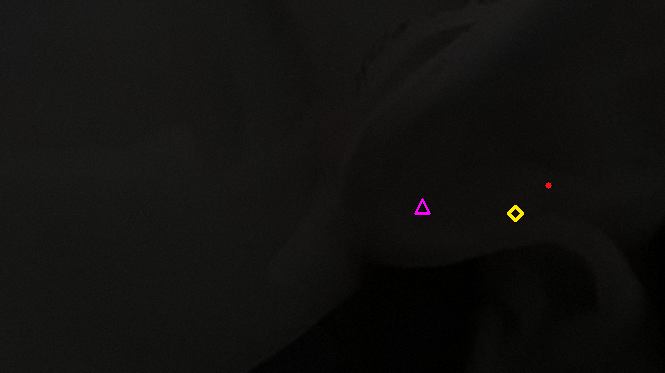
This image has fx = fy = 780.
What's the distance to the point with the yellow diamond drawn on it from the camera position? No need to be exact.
About 9cm
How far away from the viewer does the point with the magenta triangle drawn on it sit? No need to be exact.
About 9cm
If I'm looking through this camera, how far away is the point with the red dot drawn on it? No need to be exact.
About 10cm
